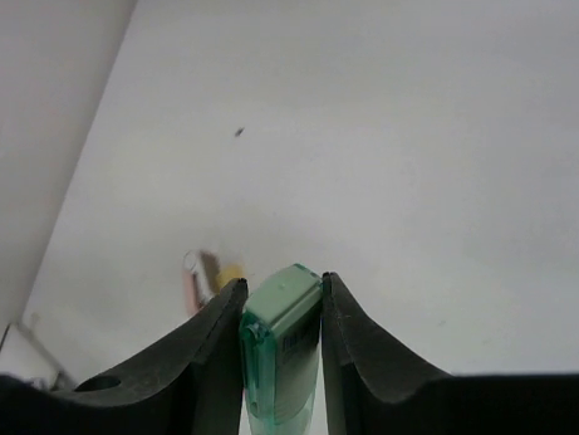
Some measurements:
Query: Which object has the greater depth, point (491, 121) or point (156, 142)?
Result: Point (156, 142)
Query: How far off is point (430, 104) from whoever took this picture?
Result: About 39.1 centimeters
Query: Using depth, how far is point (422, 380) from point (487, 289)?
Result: About 27.8 centimeters
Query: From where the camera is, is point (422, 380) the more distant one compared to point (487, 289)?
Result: No
